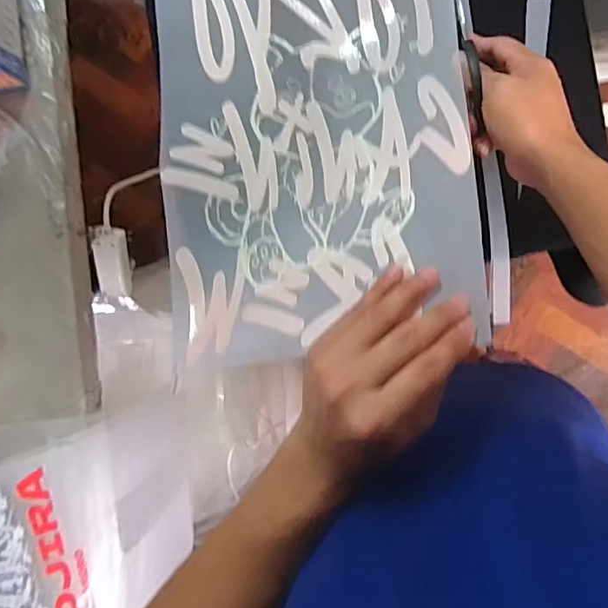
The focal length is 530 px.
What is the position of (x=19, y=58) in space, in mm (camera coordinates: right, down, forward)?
(-334, -301, 640)

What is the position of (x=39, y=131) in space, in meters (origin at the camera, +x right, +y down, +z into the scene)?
(-0.313, -0.216, 0.655)

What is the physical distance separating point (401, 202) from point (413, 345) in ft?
0.433

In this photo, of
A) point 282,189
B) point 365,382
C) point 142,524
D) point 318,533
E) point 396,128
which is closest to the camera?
point 365,382

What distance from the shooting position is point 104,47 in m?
1.548

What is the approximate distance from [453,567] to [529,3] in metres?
0.458

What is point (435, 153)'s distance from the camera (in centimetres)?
38.5

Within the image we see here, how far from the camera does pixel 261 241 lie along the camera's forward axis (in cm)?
47.4

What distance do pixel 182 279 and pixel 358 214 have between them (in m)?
0.182

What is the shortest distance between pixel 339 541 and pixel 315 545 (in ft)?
0.050

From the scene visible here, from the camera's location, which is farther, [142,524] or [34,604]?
[142,524]

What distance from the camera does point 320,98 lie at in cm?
47.0

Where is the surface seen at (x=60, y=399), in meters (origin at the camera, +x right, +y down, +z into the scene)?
(-0.277, 0.101, 0.678)

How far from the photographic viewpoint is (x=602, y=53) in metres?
0.528

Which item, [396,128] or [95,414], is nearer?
[396,128]

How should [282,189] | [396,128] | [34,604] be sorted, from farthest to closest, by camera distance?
[34,604]
[282,189]
[396,128]

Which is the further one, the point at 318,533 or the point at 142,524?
the point at 142,524

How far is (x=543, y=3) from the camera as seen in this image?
0.433 meters

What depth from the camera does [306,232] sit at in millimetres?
445

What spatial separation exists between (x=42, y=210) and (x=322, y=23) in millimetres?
407

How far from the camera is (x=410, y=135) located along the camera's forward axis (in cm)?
41.0

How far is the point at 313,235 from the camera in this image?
1.439 ft

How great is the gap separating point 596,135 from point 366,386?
33.6 cm
